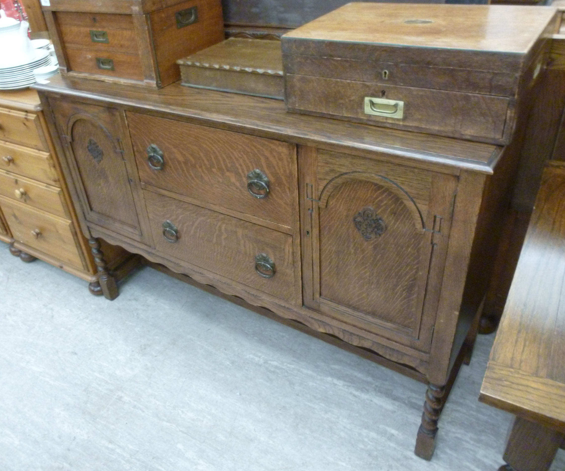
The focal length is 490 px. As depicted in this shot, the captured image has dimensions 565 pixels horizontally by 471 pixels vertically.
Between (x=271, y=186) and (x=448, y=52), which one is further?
(x=271, y=186)

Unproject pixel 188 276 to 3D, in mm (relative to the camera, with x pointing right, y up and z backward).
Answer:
(-360, -156, -1868)

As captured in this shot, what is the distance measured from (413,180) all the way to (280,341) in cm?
103

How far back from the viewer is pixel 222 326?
1959 millimetres

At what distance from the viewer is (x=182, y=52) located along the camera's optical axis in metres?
1.53

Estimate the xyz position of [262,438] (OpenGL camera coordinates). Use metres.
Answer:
(-0.06, -0.64, -1.54)

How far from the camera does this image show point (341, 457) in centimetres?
147

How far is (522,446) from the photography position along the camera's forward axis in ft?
2.89

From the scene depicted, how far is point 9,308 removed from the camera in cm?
210

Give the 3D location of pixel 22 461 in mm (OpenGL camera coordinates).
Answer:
(-802, -699, -1506)

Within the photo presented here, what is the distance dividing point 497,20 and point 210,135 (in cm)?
74

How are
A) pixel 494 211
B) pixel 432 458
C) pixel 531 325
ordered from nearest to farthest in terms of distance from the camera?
1. pixel 531 325
2. pixel 494 211
3. pixel 432 458

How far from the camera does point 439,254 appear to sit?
109 cm

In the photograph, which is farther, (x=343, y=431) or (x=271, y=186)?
(x=343, y=431)

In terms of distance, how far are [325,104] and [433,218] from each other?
364 millimetres

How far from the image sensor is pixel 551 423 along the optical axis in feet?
2.24

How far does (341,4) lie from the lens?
152 centimetres

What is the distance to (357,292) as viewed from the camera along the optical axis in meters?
1.30

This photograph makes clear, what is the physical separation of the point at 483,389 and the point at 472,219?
0.39 metres

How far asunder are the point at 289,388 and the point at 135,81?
1.13m

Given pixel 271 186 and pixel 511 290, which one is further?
pixel 271 186

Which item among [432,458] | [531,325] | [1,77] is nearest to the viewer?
[531,325]

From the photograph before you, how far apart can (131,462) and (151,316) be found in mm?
645
